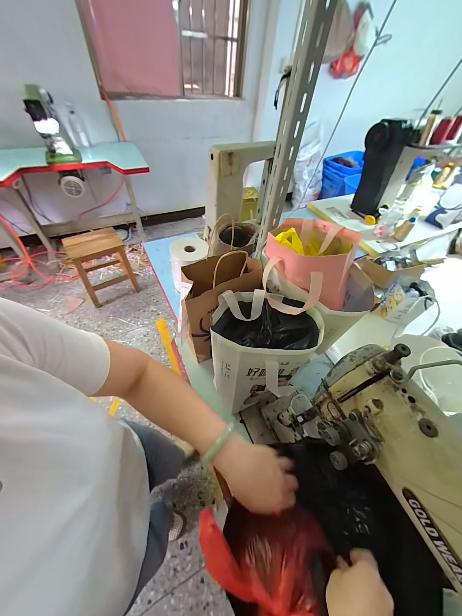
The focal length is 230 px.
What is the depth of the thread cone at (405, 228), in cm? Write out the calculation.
Edges: (414, 217), (396, 241)
Real size ~ 15.5 cm
Apparent size = sqrt((414 - 396)**2 + (241 - 217)**2) = 30 px
Distance = focal length * real size / apparent size = 230 * 15.5 / 30 = 118.8 cm
